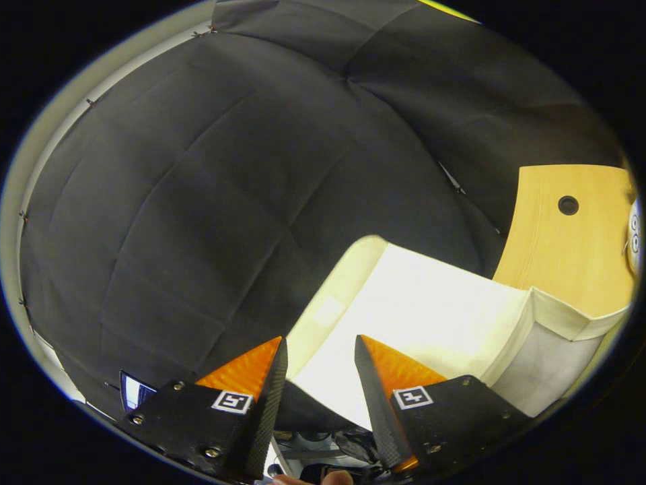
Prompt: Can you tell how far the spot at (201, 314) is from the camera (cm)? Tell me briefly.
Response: Depth: 55.3 centimeters.

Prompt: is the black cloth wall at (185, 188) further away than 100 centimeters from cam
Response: no

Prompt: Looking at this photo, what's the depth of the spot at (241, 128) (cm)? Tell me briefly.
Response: Roughly 56.3 centimeters.

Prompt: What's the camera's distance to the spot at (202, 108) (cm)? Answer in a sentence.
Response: The spot at (202, 108) sits about 51.7 centimeters away.

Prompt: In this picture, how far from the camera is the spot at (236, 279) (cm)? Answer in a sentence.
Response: It's roughly 58.9 centimeters from the lens.

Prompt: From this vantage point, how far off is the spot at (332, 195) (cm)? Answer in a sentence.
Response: It's 64.8 centimeters away.

